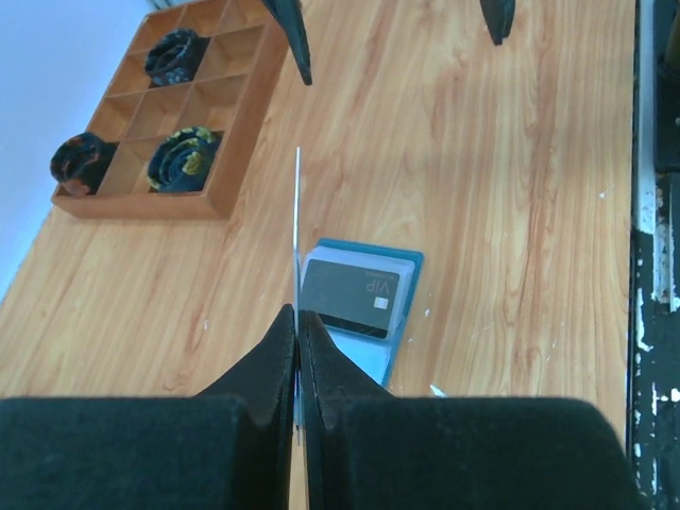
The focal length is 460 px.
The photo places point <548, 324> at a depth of 34.6cm.
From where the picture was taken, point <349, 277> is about 39.3cm away.
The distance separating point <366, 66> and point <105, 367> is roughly 44.7cm.
